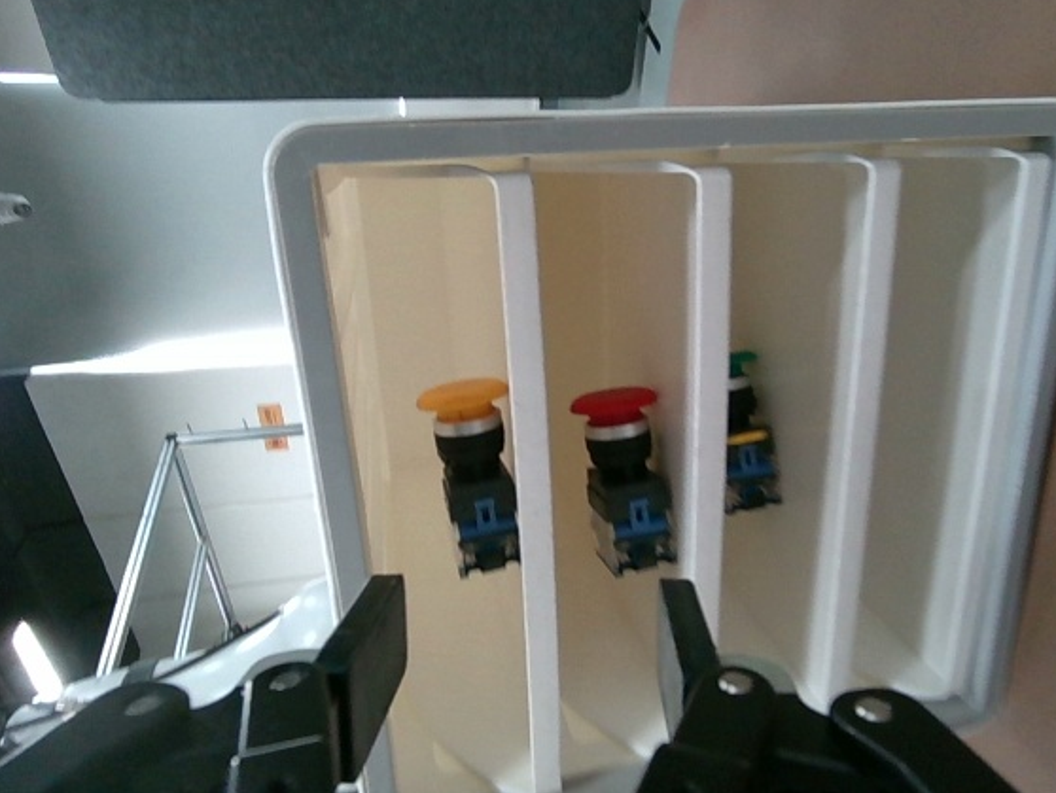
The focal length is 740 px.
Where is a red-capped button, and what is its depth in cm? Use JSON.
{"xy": [619, 405], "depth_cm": 31.3}
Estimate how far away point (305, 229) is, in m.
0.207
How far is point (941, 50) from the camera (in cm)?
34.6
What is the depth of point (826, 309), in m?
0.299
